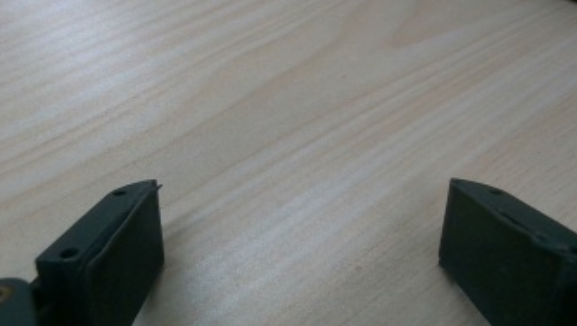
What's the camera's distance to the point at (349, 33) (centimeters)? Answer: 15.4 centimeters from the camera.
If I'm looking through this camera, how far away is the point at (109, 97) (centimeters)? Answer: Close to 13.2 centimeters.
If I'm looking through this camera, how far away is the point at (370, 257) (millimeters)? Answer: About 107 millimeters.
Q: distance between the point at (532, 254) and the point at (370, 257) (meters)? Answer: 0.047 meters or so.
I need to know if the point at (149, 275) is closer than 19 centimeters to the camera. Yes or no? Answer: Yes
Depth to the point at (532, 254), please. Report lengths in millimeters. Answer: 65 millimeters, roughly.
